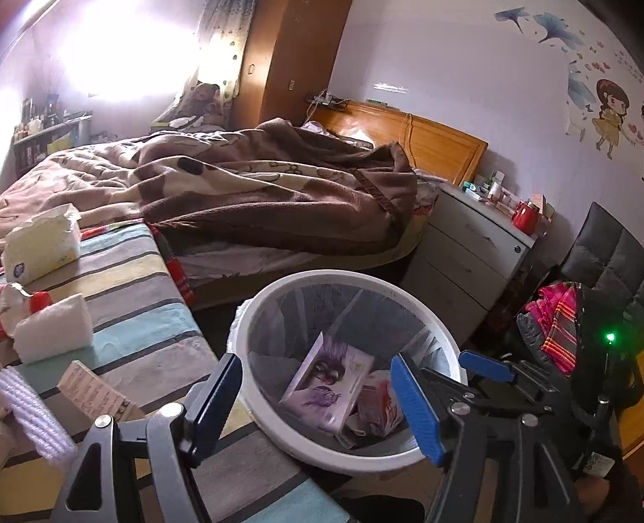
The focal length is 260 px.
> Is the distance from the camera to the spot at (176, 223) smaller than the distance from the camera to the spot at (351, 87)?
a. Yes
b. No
a
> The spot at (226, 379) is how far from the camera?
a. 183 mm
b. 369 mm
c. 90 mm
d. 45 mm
c
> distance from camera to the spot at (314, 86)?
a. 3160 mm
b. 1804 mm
b
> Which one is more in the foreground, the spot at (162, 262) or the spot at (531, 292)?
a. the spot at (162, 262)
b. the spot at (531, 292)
a
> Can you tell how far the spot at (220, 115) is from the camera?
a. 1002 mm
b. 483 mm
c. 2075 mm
c
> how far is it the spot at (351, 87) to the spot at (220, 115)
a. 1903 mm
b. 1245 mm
b
